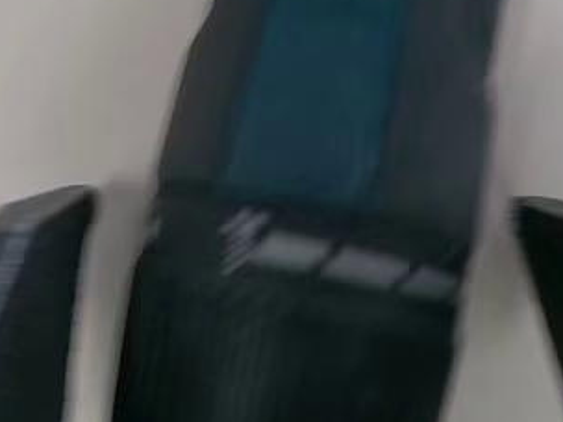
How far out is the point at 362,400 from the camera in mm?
80

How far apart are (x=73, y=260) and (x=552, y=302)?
61 mm

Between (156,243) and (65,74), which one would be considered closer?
(156,243)

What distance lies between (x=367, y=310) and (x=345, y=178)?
0.046ft

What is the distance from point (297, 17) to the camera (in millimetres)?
81

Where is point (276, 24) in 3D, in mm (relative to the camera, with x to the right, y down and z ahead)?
(0, -21, 81)

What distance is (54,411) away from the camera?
85 millimetres

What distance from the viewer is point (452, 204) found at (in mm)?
82

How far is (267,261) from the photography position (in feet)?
0.257

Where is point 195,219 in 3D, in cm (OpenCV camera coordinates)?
(-0.9, 0.1, 8.1)

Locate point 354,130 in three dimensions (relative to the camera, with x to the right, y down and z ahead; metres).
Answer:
(0.008, -0.009, 0.079)

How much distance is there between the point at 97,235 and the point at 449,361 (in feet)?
0.164

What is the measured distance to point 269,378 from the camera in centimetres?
7.9

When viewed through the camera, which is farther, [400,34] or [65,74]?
[65,74]

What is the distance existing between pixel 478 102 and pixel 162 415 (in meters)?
0.051

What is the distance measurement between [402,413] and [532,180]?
3.7 cm

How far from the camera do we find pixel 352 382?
0.080m

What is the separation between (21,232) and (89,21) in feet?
0.130

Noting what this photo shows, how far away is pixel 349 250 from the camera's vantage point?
7.9cm

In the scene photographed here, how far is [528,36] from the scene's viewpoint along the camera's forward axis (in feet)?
0.334
